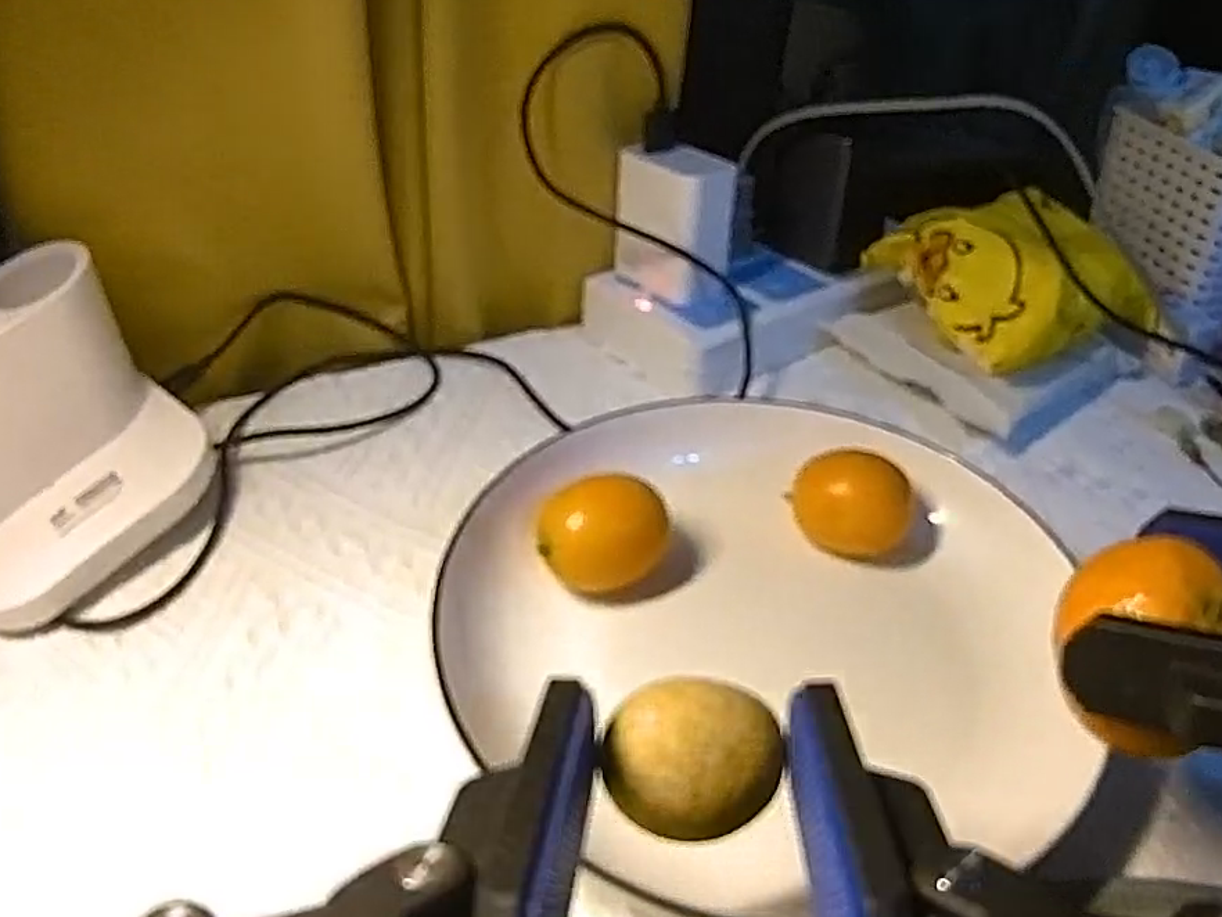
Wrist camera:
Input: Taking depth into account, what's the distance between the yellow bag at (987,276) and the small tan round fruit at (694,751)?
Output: 272 millimetres
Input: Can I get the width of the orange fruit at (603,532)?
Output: 35 millimetres
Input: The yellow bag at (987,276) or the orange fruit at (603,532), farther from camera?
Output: the yellow bag
